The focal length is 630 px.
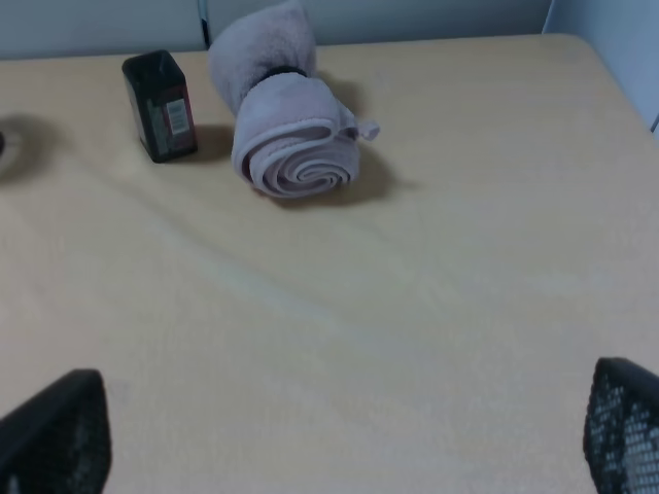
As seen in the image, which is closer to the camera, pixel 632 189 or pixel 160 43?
pixel 632 189

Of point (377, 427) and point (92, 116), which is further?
point (92, 116)

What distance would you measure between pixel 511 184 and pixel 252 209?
8.76 inches

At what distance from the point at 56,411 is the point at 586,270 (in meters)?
0.458

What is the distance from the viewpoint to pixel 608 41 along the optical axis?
0.660 m

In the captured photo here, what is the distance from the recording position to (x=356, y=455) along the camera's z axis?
384 millimetres

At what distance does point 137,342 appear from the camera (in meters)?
0.428

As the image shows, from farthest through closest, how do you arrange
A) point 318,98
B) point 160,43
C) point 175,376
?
1. point 160,43
2. point 318,98
3. point 175,376

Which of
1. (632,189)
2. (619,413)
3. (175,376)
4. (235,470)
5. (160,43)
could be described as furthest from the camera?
(160,43)

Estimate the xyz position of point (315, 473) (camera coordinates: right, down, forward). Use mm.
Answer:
(-10, 135, 375)

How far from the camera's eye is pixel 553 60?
0.666 metres

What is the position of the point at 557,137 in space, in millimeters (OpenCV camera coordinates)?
(209, -102, 585)

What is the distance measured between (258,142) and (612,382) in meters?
0.402

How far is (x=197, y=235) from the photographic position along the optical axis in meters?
0.491

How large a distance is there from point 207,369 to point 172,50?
393mm

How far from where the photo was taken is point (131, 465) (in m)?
0.374

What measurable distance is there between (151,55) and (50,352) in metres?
0.246

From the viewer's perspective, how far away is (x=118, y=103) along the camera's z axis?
0.591 meters

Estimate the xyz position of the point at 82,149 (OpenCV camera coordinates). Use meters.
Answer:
(-0.216, -0.085, 0.548)

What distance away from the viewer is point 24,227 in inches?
19.23

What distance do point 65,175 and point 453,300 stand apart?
33.3 centimetres

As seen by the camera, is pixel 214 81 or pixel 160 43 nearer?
pixel 214 81

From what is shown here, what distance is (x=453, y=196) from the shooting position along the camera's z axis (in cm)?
53.1
